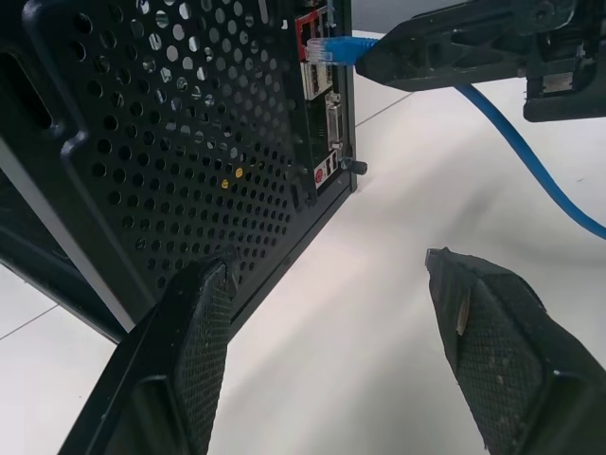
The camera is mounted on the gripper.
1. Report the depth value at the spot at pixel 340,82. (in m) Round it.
It's about 0.23 m away.
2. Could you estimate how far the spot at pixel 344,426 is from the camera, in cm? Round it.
That's 16 cm.
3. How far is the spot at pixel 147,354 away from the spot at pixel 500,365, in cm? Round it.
Around 6 cm, point to point.
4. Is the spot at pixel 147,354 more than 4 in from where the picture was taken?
No.
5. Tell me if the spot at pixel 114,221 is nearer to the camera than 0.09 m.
No.
